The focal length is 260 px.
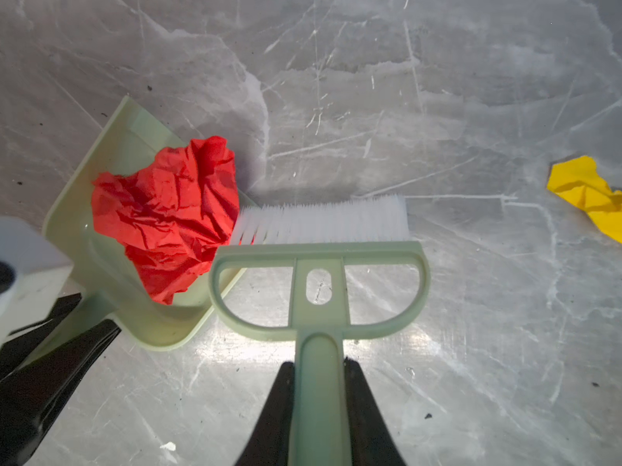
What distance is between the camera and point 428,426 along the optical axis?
180 mm

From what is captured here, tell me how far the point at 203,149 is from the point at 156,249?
0.066 metres

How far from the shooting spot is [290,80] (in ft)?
0.542

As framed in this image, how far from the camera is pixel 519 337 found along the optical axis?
163 mm

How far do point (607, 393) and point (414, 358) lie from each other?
11.7 cm

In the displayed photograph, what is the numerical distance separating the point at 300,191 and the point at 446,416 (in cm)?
17.3

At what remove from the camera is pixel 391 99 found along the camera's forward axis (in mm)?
157

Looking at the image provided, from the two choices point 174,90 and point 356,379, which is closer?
point 356,379

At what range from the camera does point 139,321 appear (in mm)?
187

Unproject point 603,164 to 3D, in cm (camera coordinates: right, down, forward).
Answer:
(16.9, -3.7, 14.4)

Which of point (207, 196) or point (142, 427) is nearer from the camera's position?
point (207, 196)

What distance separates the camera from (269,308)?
187 millimetres

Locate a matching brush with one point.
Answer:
[319, 249]

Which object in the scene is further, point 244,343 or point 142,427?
point 142,427

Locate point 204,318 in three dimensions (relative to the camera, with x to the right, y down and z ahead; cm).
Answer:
(-7.4, 5.6, 18.8)

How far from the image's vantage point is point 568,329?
0.518 ft

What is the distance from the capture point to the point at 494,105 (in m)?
0.149

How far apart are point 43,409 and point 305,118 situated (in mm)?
195
